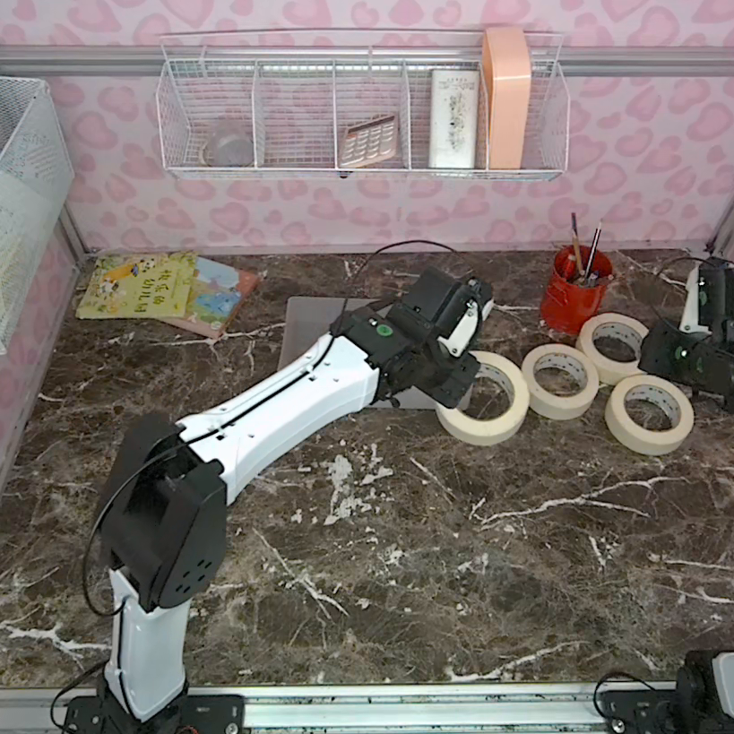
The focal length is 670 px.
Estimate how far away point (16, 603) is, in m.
0.846
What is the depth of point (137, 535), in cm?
50.6
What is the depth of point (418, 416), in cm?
101.0
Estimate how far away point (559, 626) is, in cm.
82.4
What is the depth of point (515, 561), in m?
0.876
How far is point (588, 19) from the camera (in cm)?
95.5
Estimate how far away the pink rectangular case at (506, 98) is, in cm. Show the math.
Edges: (506, 28), (506, 168)
Actual span ≈ 18.1 cm
Span in the image = 168 - 28 = 140 px
Depth = focal length * actual span / span in the image = 670 * 18.1 / 140 = 86.6 cm
